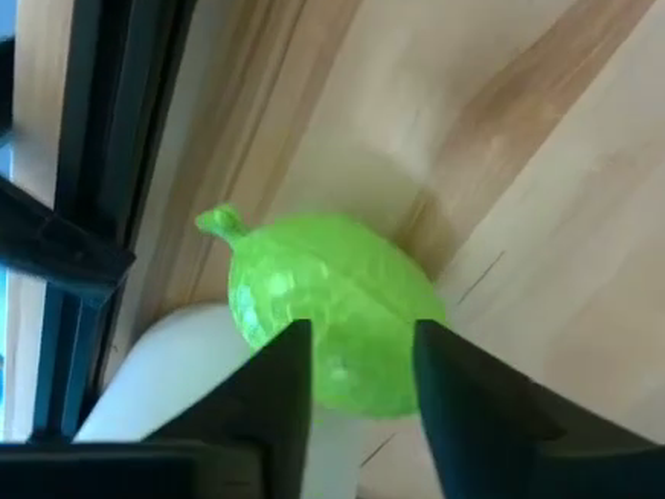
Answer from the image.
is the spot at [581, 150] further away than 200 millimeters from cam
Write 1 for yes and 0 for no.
0
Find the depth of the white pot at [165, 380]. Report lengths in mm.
151 millimeters
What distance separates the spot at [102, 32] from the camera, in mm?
111 millimeters
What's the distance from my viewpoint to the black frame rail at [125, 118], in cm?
12.5 centimeters
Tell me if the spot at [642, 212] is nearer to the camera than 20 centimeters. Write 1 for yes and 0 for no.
1
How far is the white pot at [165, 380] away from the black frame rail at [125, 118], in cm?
7.8 centimeters
